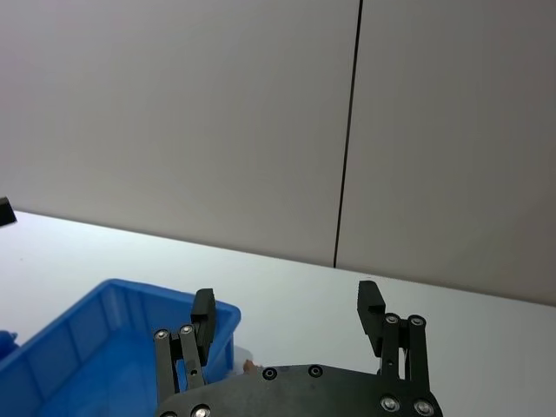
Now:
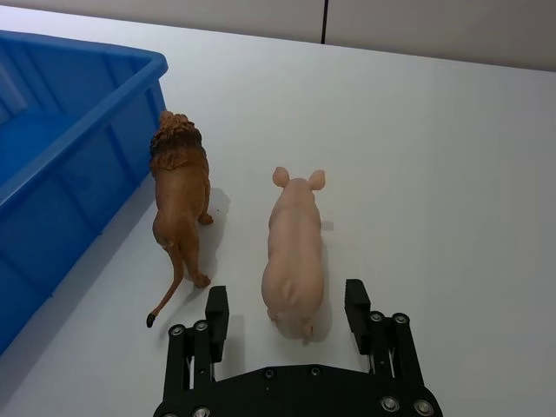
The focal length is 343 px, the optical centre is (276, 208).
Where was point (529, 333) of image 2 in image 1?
out of view
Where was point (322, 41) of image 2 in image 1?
[334, 264]
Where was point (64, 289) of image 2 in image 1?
out of view
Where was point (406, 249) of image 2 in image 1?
out of view
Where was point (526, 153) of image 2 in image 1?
[496, 374]
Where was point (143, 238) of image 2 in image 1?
out of view
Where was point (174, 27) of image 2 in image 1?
[221, 248]
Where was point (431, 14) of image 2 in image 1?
[411, 254]
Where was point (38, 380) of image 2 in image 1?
out of view
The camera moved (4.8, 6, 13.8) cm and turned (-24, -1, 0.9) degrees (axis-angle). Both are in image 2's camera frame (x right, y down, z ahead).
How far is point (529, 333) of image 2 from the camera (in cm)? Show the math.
Same point in image 1: out of view, so can't triangulate
Depth ≈ 18.7 cm
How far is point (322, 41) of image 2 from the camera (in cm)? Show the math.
Same point in image 1: (334, 264)
Lens distortion: small
Without the rotation = (334, 264) rotated by (24, 1, -0.9) degrees = (341, 117)
Shift in y = 117 - 41 = 76 px
Pixels from centre = 117 - 208 = -91 px
Depth = (focal length · move down - pixels from centre · move ahead) / shift = (343 · 6 - (-91) · 13.8) / 76 = (2058 - (-1255.8)) / 76 = 3313.8 / 76 = 43.6 cm
